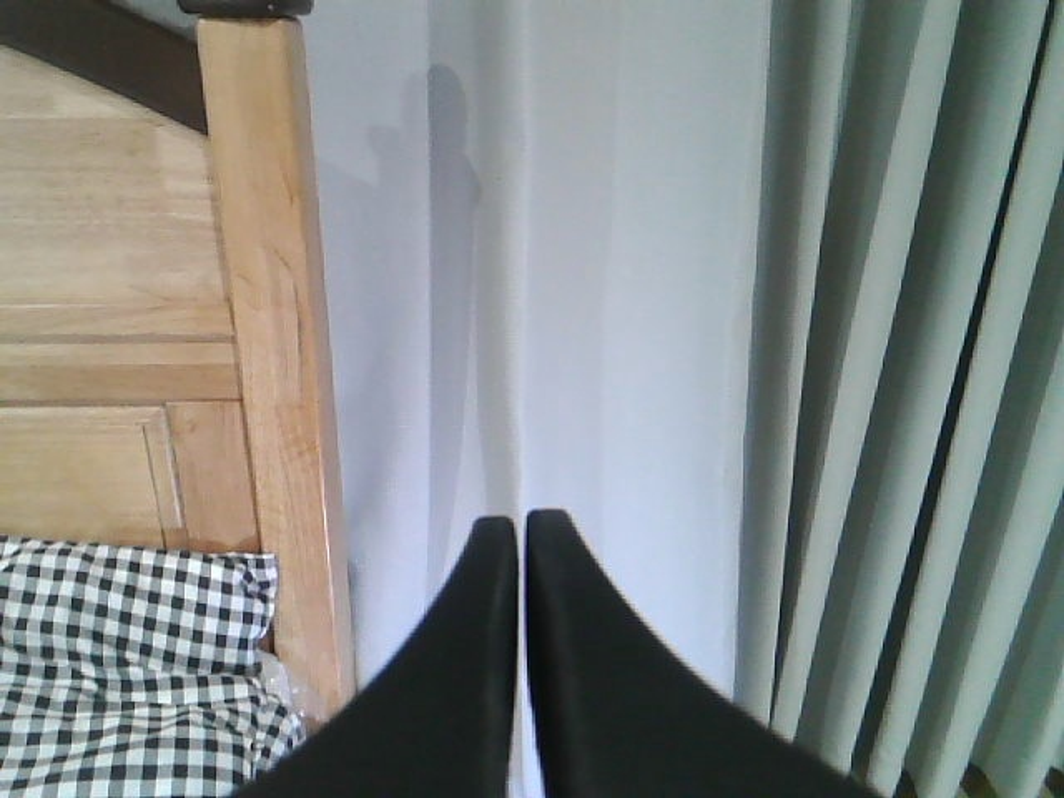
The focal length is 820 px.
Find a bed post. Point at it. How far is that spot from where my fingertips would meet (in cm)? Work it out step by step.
Where the fingertips would meet: pixel (515, 568), depth ≈ 12.0 cm
Bed post: pixel (273, 333), depth ≈ 65.4 cm
Forward = object depth - fingertip depth = 65.4 - 12.0 = 53.4 cm
Right of the fingertips ≈ -19.1 cm
Down from the fingertips ≈ -5.4 cm
Straight-line distance = √(forward² + right² + down²) = √(53.4² + (-19.1)² + (-5.4)²) = 57.0 cm
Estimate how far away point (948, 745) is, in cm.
110.2
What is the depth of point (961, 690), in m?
1.066
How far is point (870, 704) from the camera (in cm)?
108.9
